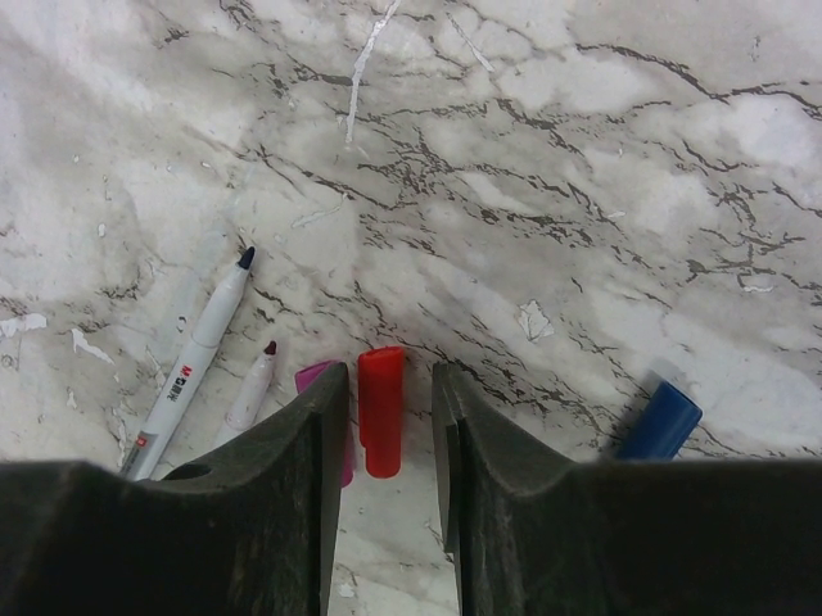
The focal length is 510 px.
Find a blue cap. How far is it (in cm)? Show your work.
Location: (659, 420)
Edge pixels: (639, 418), (679, 446)
Apparent size = sqrt((679 - 639)^2 + (446 - 418)^2) = 49 px
True size: about 1.2 cm
Distance = focal length * true size / apparent size = 510 * 1.2 / 49 = 12.5 cm
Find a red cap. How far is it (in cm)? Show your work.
Location: (380, 408)
Edge pixels: (357, 411), (403, 411)
Apparent size = 403 - 357 = 46 px
True size: about 1.4 cm
Distance = focal length * true size / apparent size = 510 * 1.4 / 46 = 15.5 cm
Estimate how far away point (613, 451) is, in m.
0.146
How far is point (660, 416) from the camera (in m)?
0.132
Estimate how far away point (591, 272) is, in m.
0.135
